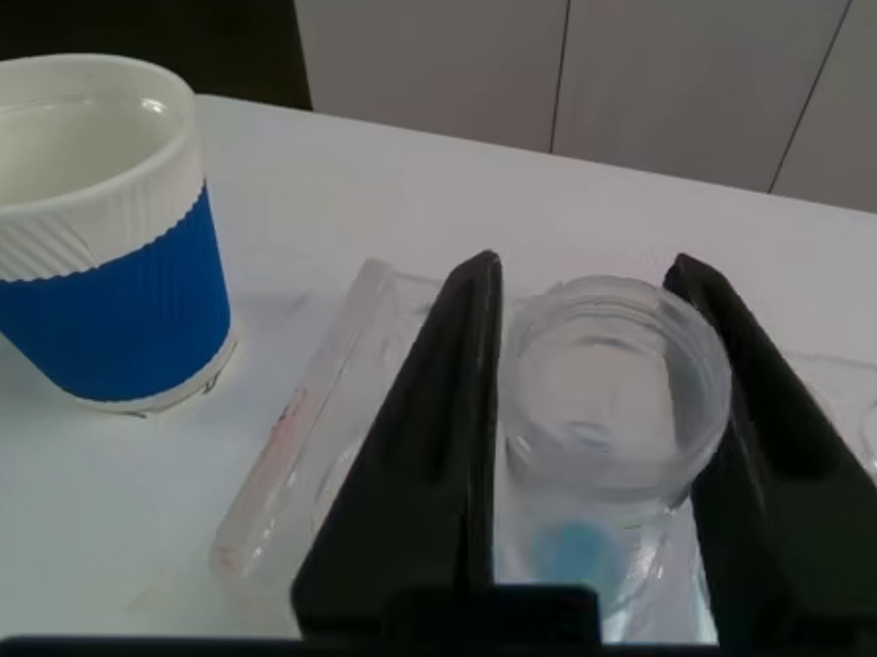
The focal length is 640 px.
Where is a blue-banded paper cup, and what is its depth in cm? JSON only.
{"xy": [69, 225], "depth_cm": 14.4}
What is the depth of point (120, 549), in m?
0.173
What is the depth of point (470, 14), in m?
0.832
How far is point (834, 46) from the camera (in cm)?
77.5
